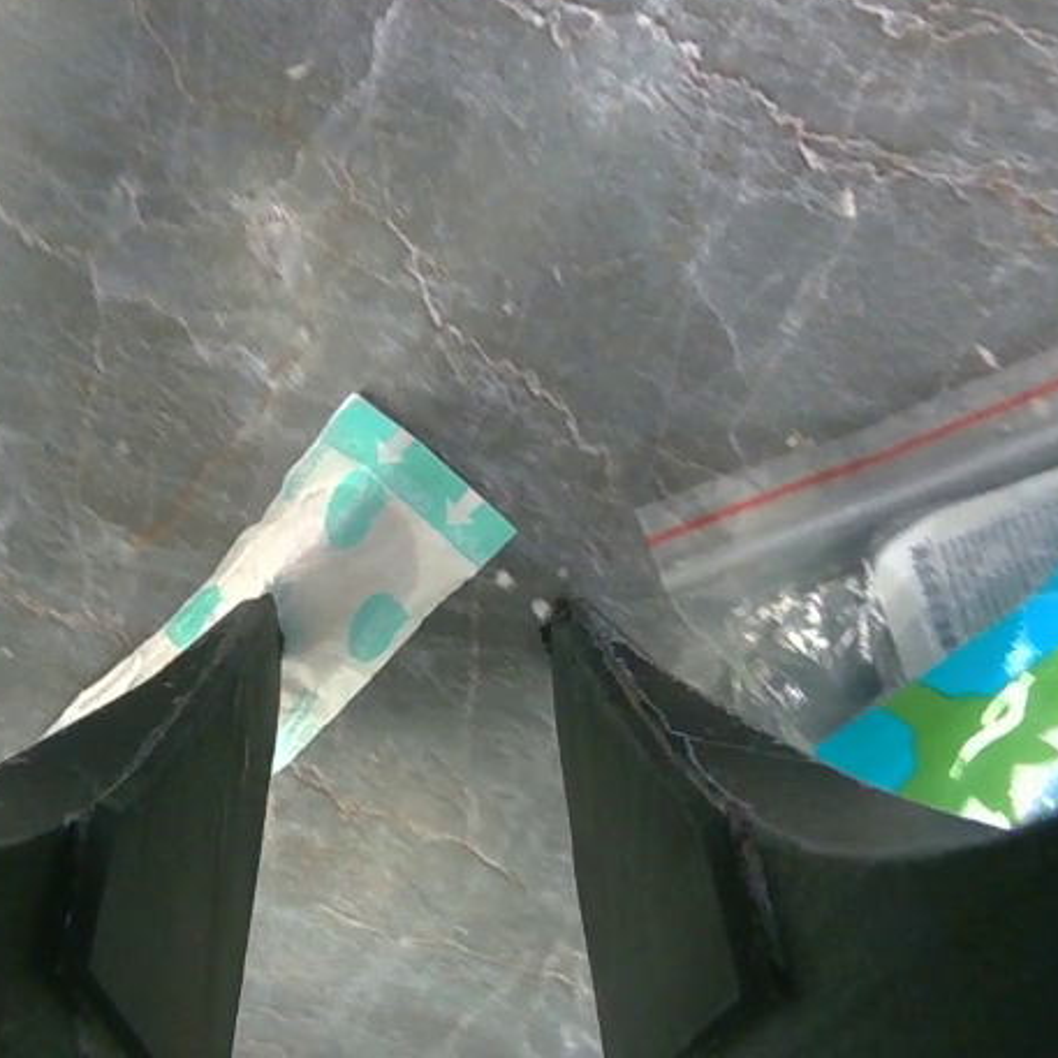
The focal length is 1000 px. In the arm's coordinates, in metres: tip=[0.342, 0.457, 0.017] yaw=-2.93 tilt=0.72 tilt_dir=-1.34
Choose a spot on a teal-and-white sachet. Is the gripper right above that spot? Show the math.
Teal-and-white sachet: pixel (378, 531)
Where the gripper would land: (415, 612)
Error right in the picture ≈ -0.005 m
Error up in the picture ≈ 0.013 m
Picture right, in the arm's axes = (cos(yaw), sin(yaw)) = (cos(-2.93), sin(-2.93)) = (-0.978, -0.210)
Picture up, in the arm's axes = (-sin(yaw), cos(yaw)) = (0.210, -0.978)
Move = error right · picture right + error up · picture up = -0.005 · (-0.978, -0.210) + 0.013 · (0.210, -0.978) = (0.008, -0.012) m
Goal = tip + move = (0.342, 0.457) + (0.008, -0.012) = (0.350, 0.445) m
Distance to move = √(0.008² + (-0.012)²) = 0.014 m
Lined up (within 0.02 m)? 0.014 < 0.02, so yes
